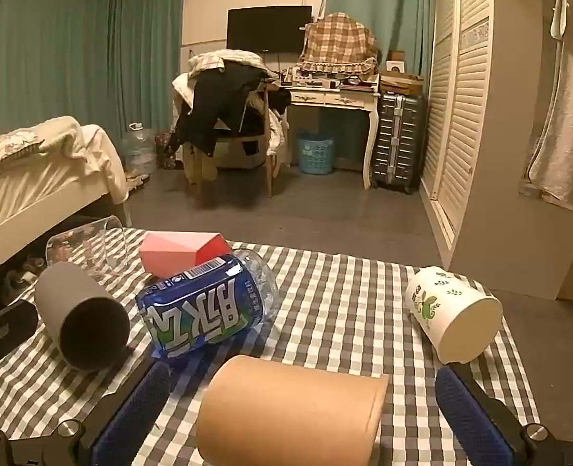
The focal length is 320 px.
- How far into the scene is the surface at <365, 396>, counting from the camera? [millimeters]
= 131
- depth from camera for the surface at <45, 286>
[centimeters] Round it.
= 23
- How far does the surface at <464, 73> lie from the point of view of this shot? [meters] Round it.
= 1.35
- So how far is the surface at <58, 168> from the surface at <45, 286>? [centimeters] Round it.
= 123
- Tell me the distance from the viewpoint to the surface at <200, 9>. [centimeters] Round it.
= 244
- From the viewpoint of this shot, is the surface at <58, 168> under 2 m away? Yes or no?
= Yes
